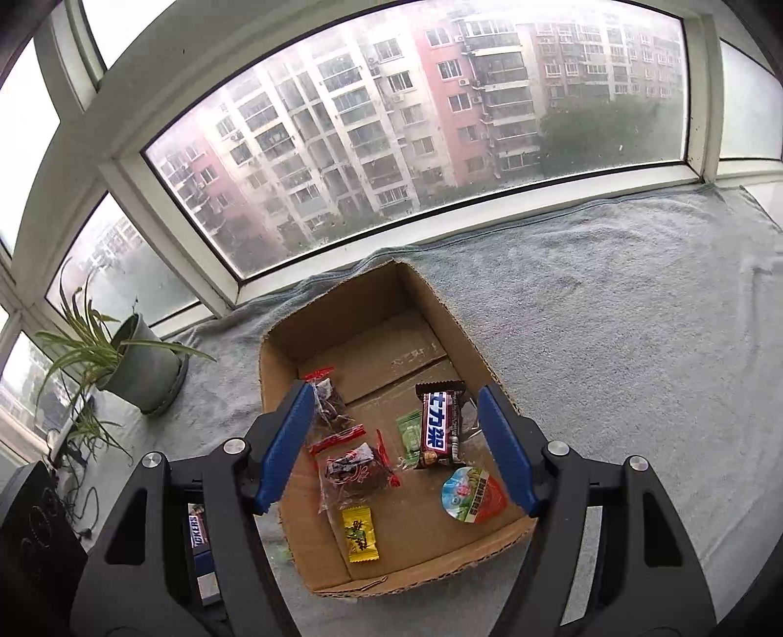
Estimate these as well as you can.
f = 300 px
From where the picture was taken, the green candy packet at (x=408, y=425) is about 0.24 metres away.
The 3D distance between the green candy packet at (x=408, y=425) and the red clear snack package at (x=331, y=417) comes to 0.07 metres.
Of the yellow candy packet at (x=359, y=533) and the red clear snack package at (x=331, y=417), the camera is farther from the red clear snack package.
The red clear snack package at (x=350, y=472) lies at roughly 0.20 metres from the camera.
